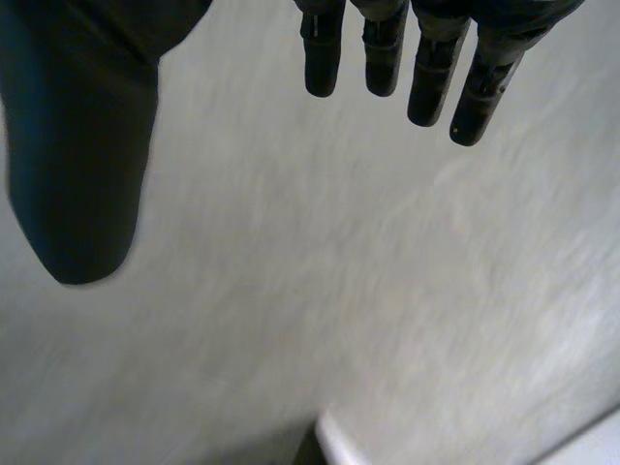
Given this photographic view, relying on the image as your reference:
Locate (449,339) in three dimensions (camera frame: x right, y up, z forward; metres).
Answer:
(0.410, -0.318, 1.096)

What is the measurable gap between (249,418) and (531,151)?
37.50 inches

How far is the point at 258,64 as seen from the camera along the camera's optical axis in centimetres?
62.2

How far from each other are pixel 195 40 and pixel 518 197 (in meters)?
0.811

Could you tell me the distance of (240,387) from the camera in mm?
920

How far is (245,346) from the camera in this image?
86.8 centimetres

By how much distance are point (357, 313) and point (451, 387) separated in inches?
20.76

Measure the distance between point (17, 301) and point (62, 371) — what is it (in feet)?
0.583

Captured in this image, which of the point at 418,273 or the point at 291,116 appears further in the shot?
the point at 418,273

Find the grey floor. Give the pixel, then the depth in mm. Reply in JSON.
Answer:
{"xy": [292, 292], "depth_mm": 845}

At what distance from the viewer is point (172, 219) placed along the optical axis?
2.263 ft

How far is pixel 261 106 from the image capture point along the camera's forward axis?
2.141ft

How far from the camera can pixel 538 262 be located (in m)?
1.073

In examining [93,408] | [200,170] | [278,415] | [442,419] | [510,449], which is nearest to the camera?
[200,170]

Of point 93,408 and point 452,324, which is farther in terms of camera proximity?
point 452,324

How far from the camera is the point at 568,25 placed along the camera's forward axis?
30.40 inches

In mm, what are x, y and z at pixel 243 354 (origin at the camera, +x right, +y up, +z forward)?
(-145, -287, 877)

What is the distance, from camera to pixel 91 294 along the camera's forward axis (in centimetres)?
70.1
